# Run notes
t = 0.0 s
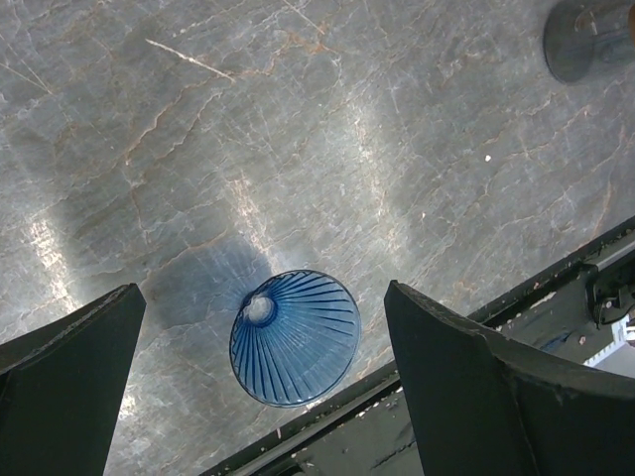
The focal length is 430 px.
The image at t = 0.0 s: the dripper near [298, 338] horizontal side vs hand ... Right
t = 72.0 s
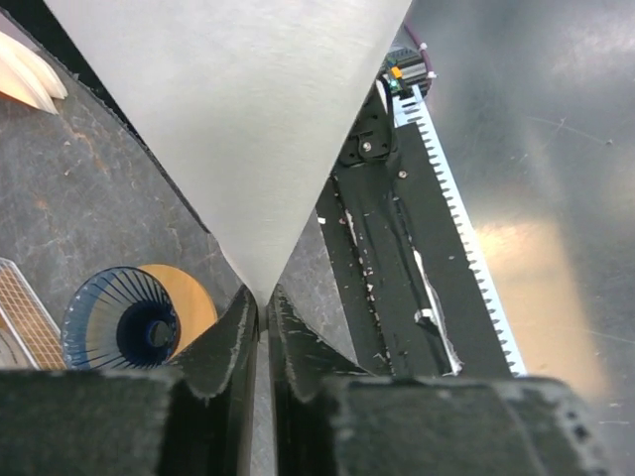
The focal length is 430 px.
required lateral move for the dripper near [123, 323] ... Left
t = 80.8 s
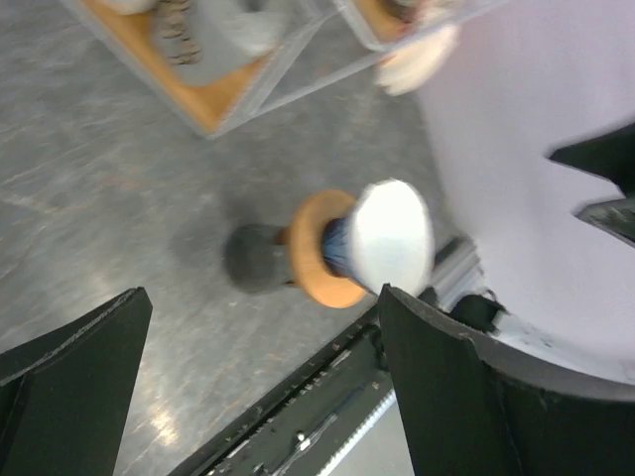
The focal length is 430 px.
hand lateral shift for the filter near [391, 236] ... Right: 0.111 m
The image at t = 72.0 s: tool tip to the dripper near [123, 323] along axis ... 0.103 m
